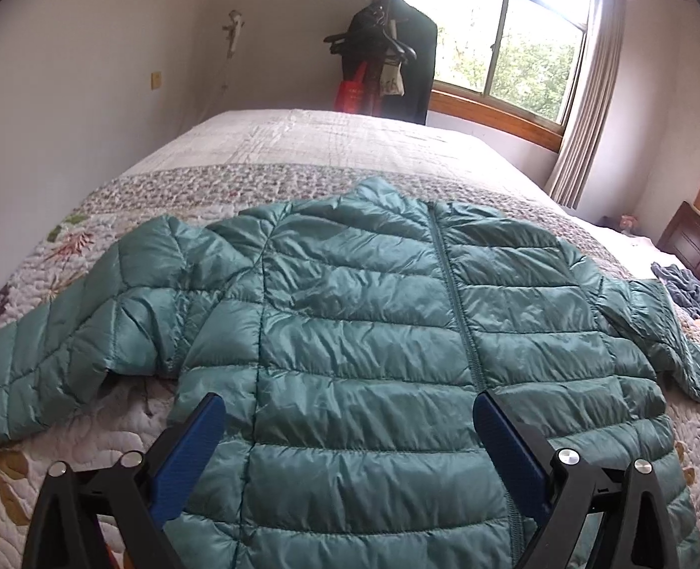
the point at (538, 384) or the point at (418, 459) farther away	the point at (538, 384)
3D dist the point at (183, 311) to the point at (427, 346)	18cm
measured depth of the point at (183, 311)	20cm
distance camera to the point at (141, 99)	98cm
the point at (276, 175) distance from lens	45cm
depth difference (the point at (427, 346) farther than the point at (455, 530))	10cm
